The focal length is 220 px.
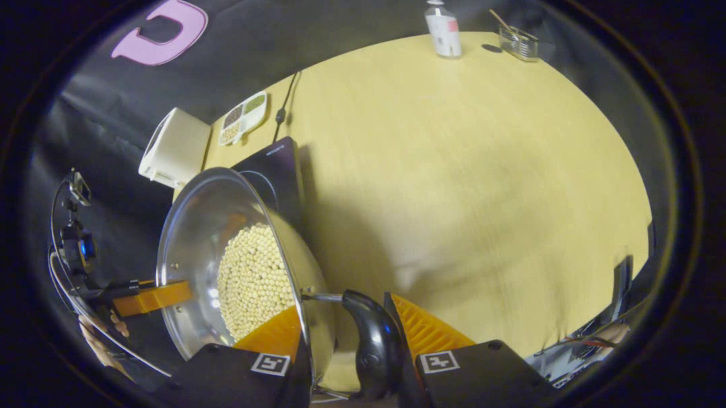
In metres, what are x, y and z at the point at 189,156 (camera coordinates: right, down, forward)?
(-0.472, -0.156, 0.439)

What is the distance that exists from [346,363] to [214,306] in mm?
204

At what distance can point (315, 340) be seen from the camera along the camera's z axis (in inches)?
3.58

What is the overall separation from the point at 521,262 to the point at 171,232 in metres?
0.440

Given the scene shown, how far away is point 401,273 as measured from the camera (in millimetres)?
248

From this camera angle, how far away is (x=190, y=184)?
182mm

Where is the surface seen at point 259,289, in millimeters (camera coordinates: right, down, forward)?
(-106, 99, 189)

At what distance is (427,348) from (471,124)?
1.076 ft

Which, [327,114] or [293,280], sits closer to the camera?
[293,280]

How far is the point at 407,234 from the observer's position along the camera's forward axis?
26.3 centimetres

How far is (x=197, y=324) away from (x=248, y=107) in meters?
0.570

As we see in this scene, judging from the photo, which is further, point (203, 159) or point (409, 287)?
point (203, 159)

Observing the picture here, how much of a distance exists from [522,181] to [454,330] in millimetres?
247

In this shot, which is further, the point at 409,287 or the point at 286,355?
the point at 409,287

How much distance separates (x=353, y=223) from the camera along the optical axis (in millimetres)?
291

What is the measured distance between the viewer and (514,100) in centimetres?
26.8

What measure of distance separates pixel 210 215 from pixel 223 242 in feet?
0.138

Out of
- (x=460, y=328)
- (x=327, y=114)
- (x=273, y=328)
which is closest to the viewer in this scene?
(x=273, y=328)

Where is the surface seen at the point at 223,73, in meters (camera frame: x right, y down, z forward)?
(-0.364, -0.406, 0.384)

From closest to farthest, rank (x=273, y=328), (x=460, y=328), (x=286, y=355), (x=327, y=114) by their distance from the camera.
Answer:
(x=286, y=355), (x=273, y=328), (x=460, y=328), (x=327, y=114)

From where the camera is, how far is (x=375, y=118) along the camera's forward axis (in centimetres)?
34.2

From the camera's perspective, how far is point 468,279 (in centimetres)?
21.9

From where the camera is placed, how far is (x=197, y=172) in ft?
1.526
